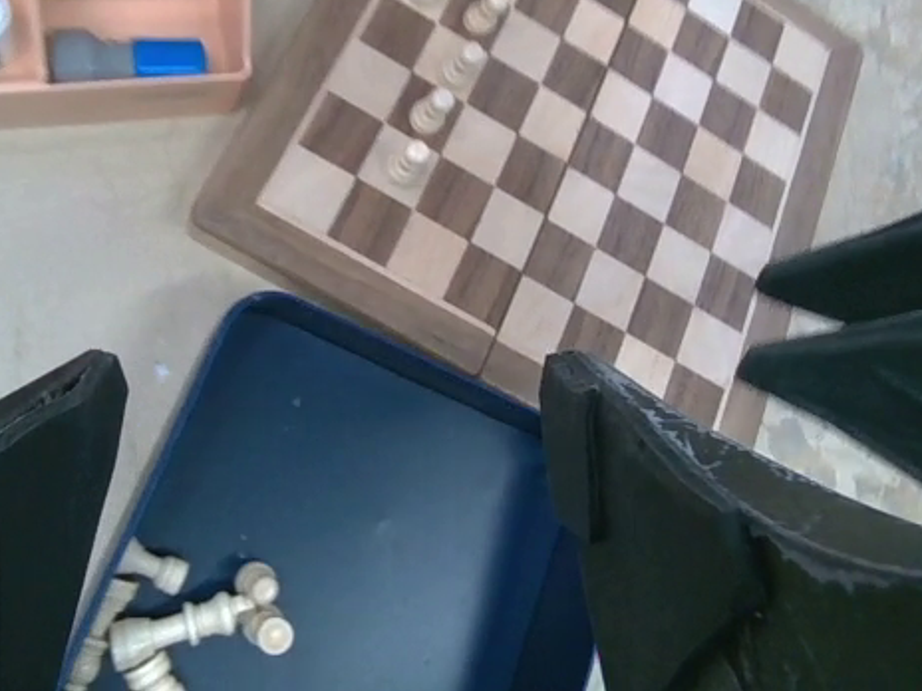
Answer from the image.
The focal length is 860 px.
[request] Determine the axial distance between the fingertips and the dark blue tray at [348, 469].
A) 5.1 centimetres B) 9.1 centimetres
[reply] B
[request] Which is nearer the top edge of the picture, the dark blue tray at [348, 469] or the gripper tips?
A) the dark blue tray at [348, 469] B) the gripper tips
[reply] B
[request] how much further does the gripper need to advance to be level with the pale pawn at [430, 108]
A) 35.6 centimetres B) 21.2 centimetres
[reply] B
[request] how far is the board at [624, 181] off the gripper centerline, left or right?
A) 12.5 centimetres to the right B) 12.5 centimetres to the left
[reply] A
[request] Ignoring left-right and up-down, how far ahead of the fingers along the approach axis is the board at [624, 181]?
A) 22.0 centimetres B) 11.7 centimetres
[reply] A
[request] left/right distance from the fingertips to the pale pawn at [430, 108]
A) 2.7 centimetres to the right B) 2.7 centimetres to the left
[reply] A
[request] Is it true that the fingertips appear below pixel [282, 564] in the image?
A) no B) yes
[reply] A
